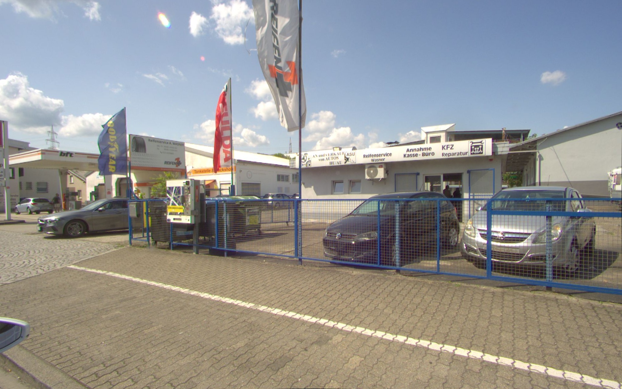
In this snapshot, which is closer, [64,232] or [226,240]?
[226,240]

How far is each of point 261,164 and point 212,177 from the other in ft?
16.6

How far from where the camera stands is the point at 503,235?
17.0 ft

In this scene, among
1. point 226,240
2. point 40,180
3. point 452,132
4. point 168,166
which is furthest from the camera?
point 452,132

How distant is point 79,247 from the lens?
358 inches

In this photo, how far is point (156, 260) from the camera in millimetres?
7053

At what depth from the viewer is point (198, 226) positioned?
26.6 feet

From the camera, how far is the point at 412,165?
47.0 ft

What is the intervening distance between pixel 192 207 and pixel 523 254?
6687mm

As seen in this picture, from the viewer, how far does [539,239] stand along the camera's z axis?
16.5 ft

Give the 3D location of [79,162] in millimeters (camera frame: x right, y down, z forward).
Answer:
(-20118, -3130, 27563)

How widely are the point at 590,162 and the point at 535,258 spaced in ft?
94.0

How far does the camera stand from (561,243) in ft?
16.1

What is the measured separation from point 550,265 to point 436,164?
949 cm

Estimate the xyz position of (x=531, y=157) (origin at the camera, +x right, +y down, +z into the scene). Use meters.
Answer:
(25.22, -4.72, 36.50)

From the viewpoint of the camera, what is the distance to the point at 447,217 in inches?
192

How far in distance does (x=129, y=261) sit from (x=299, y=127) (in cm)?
470

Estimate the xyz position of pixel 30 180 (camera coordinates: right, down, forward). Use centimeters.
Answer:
(-4207, -293, 4766)

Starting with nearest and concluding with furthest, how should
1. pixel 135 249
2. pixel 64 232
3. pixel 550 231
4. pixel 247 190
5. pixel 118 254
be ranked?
pixel 550 231, pixel 118 254, pixel 135 249, pixel 64 232, pixel 247 190

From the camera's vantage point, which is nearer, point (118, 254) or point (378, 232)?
point (378, 232)

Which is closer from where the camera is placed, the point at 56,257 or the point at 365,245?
the point at 365,245

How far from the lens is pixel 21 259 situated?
7.69 meters

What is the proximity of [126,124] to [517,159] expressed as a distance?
42.7 m
